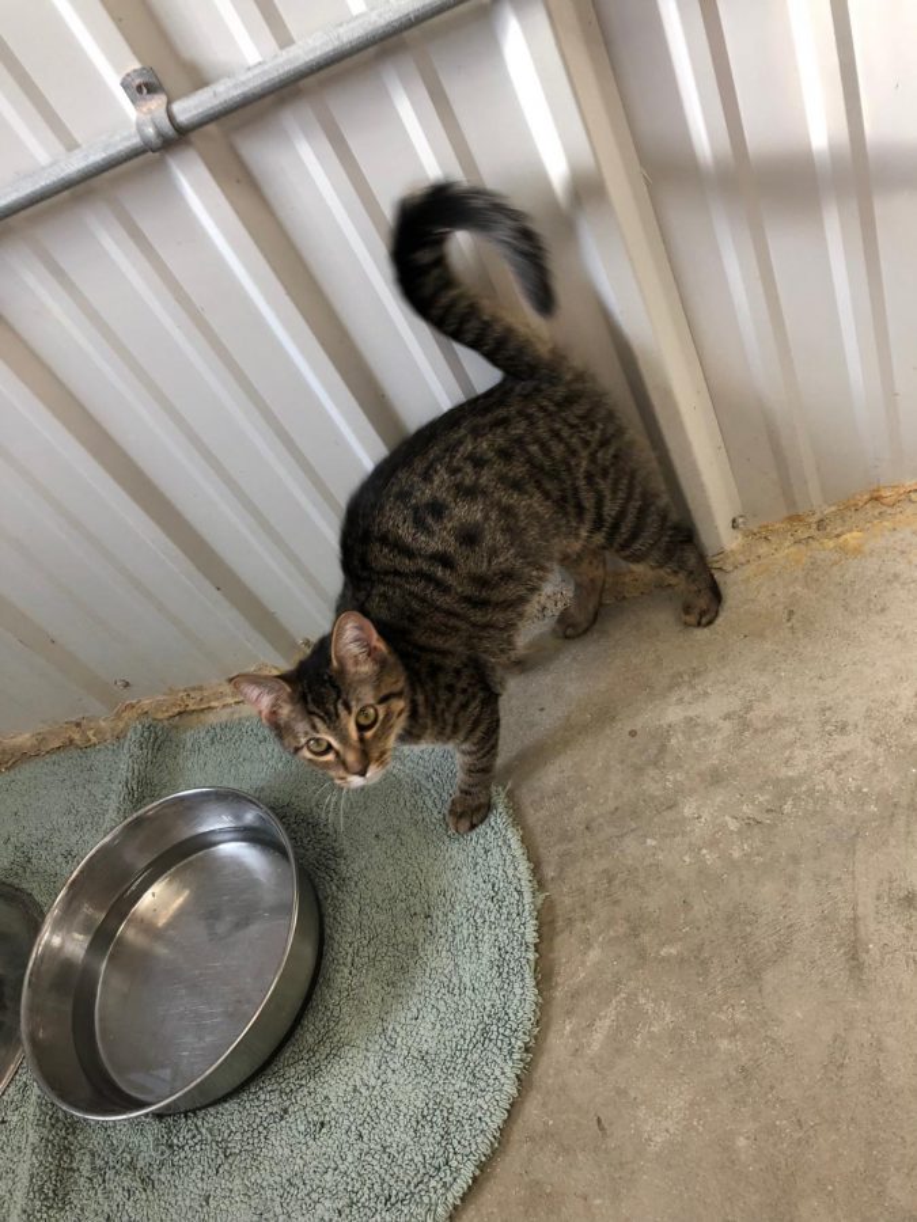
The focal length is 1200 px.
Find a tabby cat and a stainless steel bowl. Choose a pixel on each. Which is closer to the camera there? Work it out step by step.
Tabby cat: pixel (470, 531), depth ≈ 82.4 cm
Stainless steel bowl: pixel (170, 960), depth ≈ 92.1 cm
Depths: 82.4 < 92.1
Closer: tabby cat
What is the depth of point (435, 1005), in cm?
84.2
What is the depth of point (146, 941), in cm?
93.6
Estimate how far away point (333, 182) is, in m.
0.764
